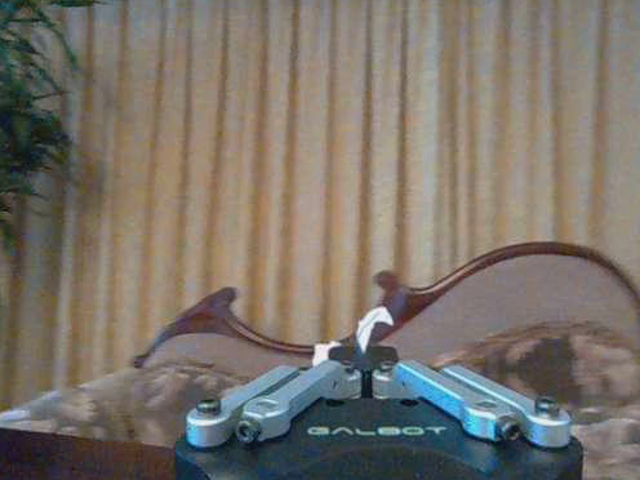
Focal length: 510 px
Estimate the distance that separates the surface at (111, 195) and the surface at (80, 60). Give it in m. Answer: 0.71 m
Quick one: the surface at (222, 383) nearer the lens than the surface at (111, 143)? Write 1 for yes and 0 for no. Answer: 1
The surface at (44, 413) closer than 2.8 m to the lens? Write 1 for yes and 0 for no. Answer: 1
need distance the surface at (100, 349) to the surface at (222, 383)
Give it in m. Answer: 1.21 m
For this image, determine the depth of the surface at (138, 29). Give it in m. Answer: 2.52 m
